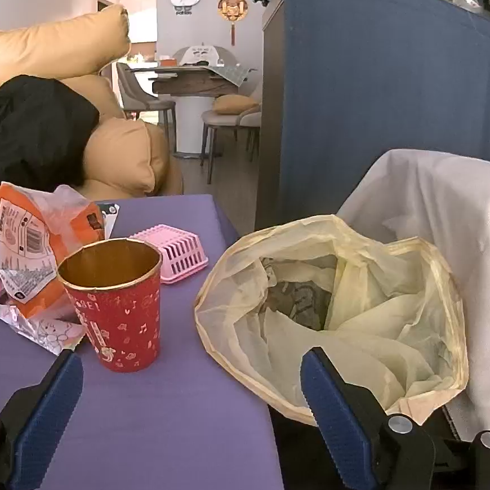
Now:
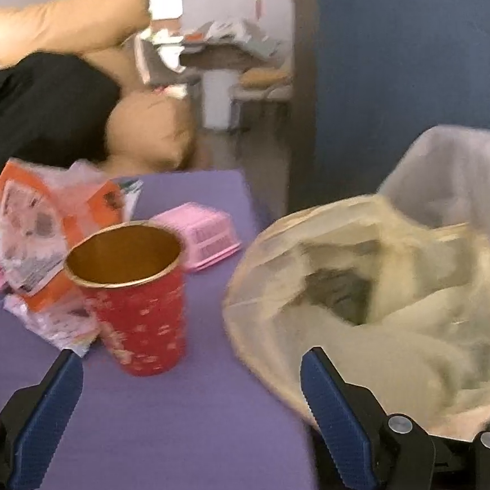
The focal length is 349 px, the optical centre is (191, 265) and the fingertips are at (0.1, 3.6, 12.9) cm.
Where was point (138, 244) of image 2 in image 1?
[121, 255]
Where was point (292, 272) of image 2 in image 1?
[256, 284]
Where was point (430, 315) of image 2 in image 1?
[384, 320]
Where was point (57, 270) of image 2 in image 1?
[49, 279]
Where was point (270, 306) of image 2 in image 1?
[236, 312]
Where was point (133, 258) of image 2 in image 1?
[117, 266]
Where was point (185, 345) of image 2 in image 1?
[159, 345]
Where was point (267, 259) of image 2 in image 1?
[233, 272]
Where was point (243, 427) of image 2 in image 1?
[214, 413]
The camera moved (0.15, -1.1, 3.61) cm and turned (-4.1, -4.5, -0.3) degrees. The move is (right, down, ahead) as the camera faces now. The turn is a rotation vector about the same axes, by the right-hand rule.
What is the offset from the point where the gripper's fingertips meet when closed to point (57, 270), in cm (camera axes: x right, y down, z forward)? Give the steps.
Same point in image 1: (49, 279)
Lens distortion: too large to triangulate
Depth ≈ 23.1 cm
Right of the camera ≈ -9.3 cm
Down from the camera ≈ 0.3 cm
Offset = (right, down, depth) − fingertips = (-9.3, 0.3, 23.1) − (0.1, 3.6, 12.9) = (-9.4, -3.3, 10.2) cm
Would closing now pinch that exact spot? no
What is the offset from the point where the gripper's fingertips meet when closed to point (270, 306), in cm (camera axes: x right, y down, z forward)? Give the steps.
Same point in image 1: (236, 312)
Lens distortion: small
With the camera's turn undone = (236, 312) rotated by (4.1, 4.5, 0.3) degrees = (264, 288)
Disparity in y = 288 − 306 = -18 px
Pixels from centre = 288 − 265 = 23 px
Depth = (focal length × move down − pixels from centre × move ahead) ÷ disparity = (349 × (-1.1) − 23 × 3.61) ÷ (-18) = (-383.9 − 83.03) ÷ (-18) = -466.93 ÷ (-18) = 25.9 cm
Right of the camera = (x − centre x) × depth ÷ focal length = (270 − 191) × 25.9 ÷ 349 = 5.9 cm
Down from the camera = (y − centre y) × depth ÷ focal length = (306 − 265) × 25.9 ÷ 349 = 3.0 cm
Offset = (right, down, depth) − fingertips = (5.9, 3.0, 25.9) − (0.1, 3.6, 12.9) = (5.8, -0.6, 13.0) cm
Would closing now pinch that exact spot? no
